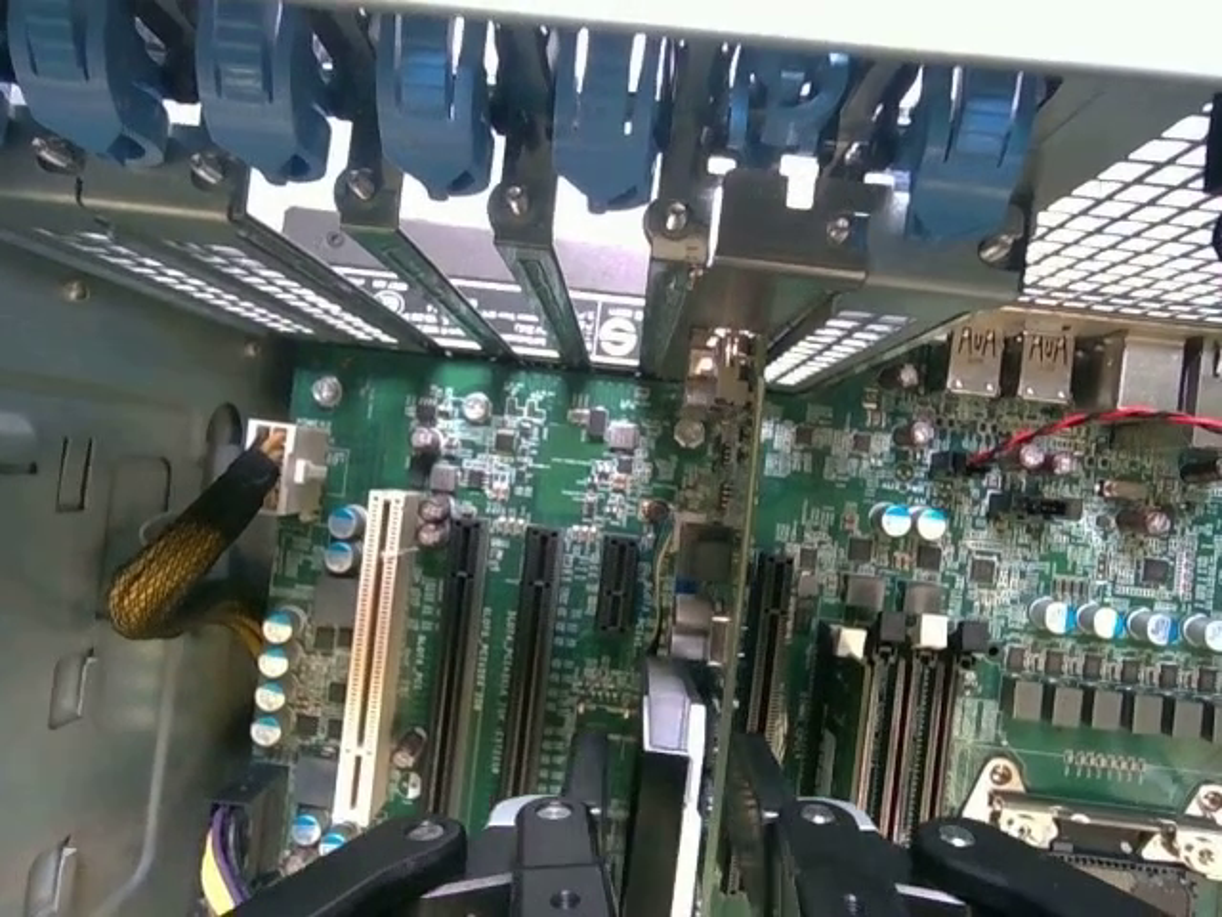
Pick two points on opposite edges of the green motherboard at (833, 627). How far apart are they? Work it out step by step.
Physical size ≈ 25.3 cm
Opposite edges: (271, 598), (1199, 647)
Apparent size = √((1199 − 271)² + (647 − 598)²) = 929 px
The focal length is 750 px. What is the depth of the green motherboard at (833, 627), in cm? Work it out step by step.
Depth = focal length × physical size / apparent size = 750 × 25.3 / 929 = 20.4 cm
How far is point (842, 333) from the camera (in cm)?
12.7
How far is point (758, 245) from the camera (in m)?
0.094
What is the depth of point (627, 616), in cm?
20.0
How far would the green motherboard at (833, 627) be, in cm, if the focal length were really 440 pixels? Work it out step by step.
Depth = focal length × physical size / apparent size = 440 × 25.3 / 929 = 12.0 cm
